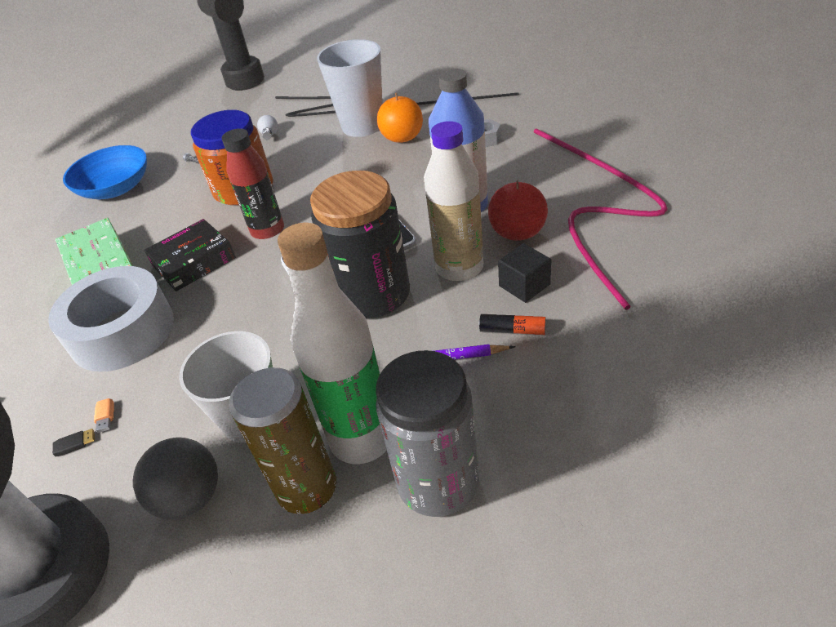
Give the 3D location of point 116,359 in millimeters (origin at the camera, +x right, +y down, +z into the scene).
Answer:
(-314, 48, 682)

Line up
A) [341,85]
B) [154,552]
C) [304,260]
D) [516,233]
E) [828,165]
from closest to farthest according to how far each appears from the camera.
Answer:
[304,260], [154,552], [516,233], [828,165], [341,85]

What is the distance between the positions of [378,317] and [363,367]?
0.20 m

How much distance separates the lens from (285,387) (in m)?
0.47

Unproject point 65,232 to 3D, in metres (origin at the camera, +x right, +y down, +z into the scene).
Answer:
(-0.476, -0.110, 0.886)

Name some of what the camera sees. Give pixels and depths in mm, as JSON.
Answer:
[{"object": "ball", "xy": [175, 478], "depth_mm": 516}]

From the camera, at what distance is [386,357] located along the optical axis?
2.163ft

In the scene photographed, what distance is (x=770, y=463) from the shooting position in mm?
531

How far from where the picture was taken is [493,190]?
0.84 meters

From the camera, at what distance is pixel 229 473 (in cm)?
58.4

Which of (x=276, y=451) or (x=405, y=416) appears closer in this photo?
(x=405, y=416)

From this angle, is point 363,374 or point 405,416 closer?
point 405,416

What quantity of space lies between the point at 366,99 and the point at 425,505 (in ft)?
2.04

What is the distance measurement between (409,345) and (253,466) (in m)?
0.19

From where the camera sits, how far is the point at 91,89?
3.967 feet

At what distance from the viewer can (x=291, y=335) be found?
1.611 ft

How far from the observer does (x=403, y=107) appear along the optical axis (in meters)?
0.91

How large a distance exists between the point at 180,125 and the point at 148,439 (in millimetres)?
631
